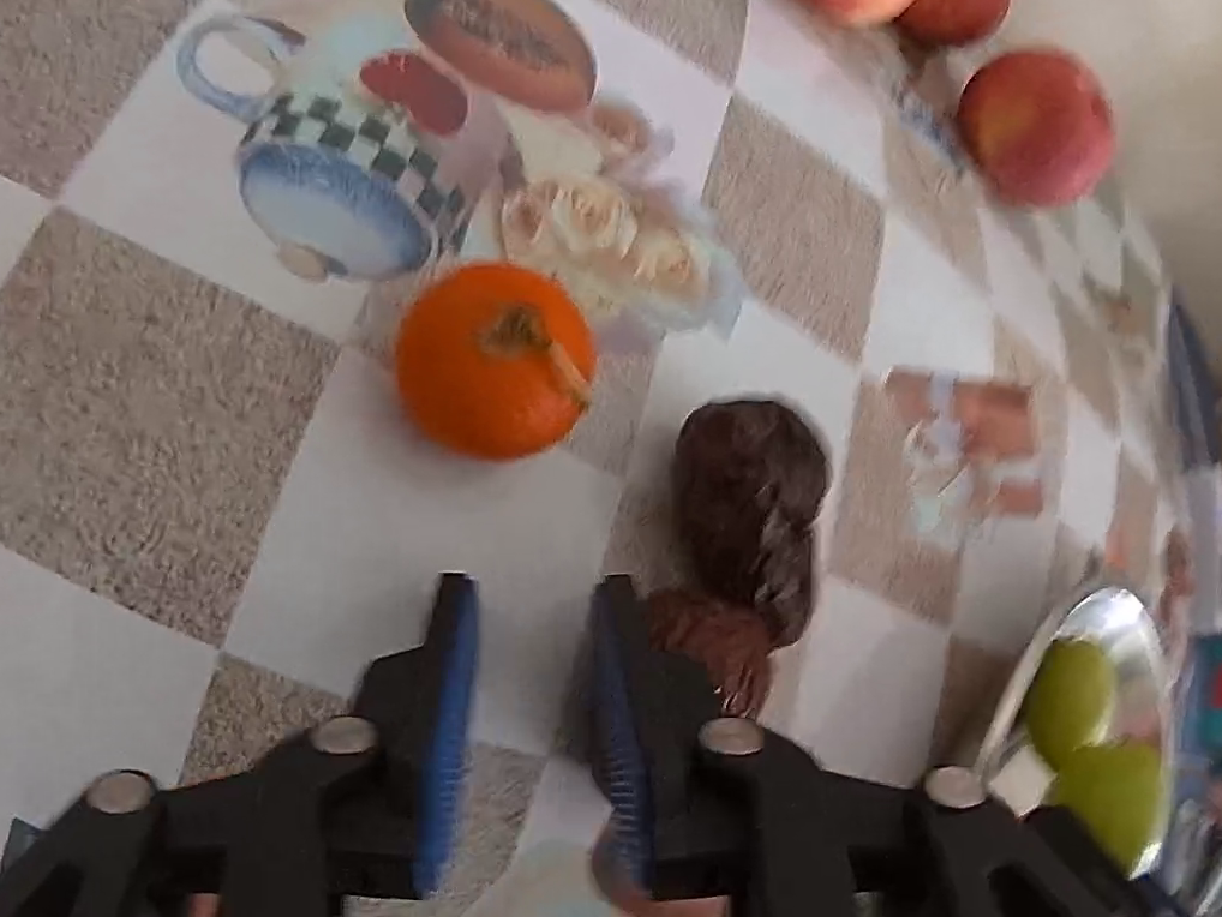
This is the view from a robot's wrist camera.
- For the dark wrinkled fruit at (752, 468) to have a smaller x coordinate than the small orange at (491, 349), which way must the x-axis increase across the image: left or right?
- Left
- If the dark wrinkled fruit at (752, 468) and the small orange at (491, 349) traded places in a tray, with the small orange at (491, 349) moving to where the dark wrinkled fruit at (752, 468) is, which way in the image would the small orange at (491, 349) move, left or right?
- Right
